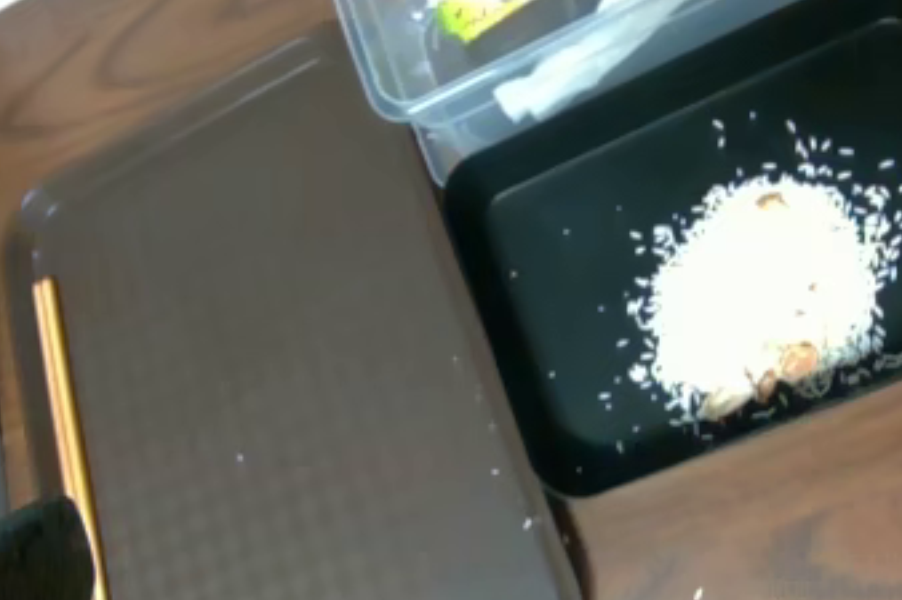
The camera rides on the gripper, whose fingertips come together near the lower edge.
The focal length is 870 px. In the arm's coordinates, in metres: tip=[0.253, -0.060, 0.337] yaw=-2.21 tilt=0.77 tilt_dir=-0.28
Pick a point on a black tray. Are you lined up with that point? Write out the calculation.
Black tray: pixel (865, 65)
Where the gripper would land if lowered straight down: (741, 529)
Error right in the picture ≈ 0.078 m
Error up in the picture ≈ 0.230 m
Picture right, in the arm's axes = (cos(yaw), sin(yaw)) = (cos(-2.21), sin(-2.21)) = (-0.597, -0.803)
Picture up, in the arm's axes = (-sin(yaw), cos(yaw)) = (0.803, -0.597)
Move = error right × picture right + error up × picture up = 0.078 × (-0.597, -0.803) + 0.230 × (0.803, -0.597) = (0.138, -0.200) m
Target = tip + move = (0.253, -0.060) + (0.138, -0.200) = (0.391, -0.260) m
Distance to move = √(0.138² + (-0.200)²) = 0.243 m
Lined up (within 0.02 m)? 0.243 ≥ 0.02, so no
